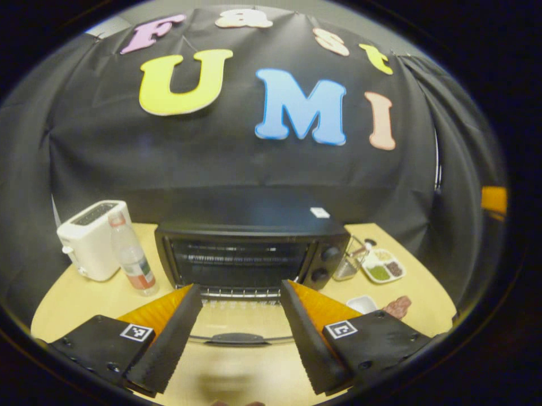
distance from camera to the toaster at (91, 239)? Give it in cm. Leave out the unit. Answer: 24.7
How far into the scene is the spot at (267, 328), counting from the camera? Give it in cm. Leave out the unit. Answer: 27.8
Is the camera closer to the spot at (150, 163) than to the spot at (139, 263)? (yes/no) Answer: No
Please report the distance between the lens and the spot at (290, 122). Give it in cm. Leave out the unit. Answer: 55.7
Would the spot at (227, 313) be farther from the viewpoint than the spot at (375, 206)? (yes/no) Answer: No
